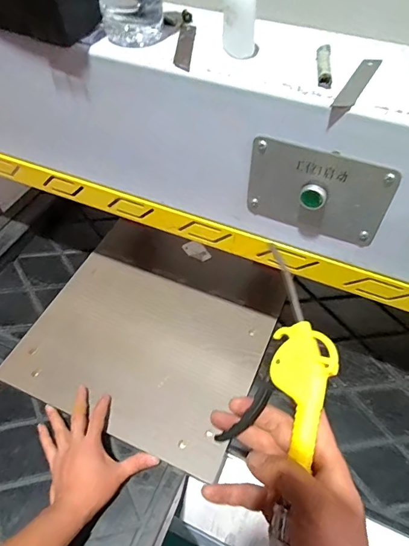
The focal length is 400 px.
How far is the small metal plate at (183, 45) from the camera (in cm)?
42.9
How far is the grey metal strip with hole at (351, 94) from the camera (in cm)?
38.6
